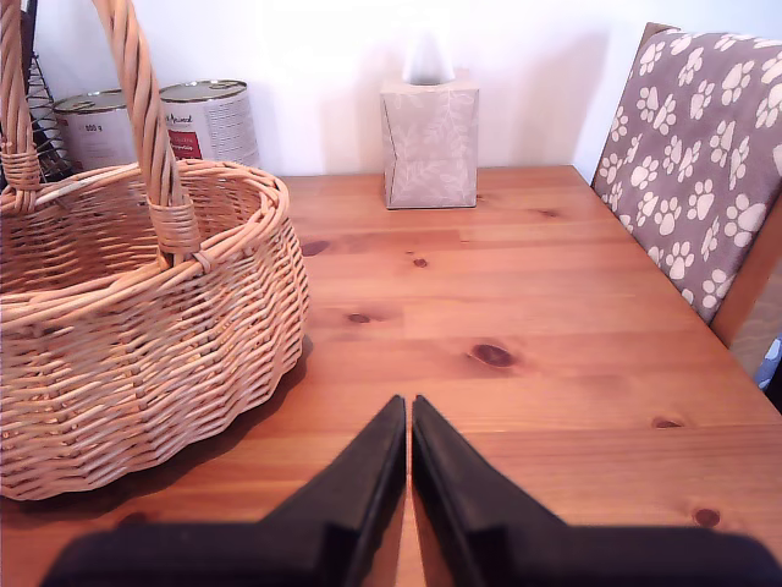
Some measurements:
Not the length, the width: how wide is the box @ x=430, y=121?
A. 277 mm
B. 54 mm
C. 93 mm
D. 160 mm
C. 93 mm
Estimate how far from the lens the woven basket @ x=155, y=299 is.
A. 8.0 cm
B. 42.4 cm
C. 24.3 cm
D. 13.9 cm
C. 24.3 cm
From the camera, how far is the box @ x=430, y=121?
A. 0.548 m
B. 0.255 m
A. 0.548 m
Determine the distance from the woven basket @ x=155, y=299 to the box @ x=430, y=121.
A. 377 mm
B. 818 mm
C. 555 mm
A. 377 mm
